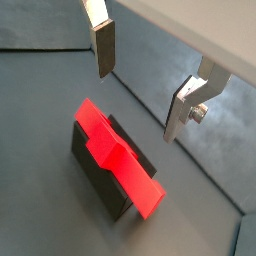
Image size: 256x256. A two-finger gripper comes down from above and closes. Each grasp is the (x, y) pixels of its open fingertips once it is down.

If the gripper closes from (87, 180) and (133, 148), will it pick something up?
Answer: Yes

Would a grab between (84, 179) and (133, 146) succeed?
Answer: Yes

